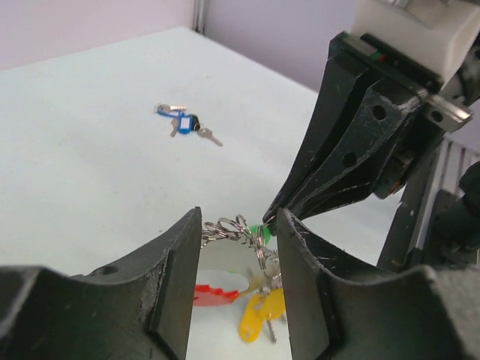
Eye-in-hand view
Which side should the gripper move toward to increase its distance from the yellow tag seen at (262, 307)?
Left.
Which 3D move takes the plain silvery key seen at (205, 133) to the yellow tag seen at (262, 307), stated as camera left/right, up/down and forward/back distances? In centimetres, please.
Right 8.5 centimeters, down 21.5 centimeters, back 21.9 centimeters.
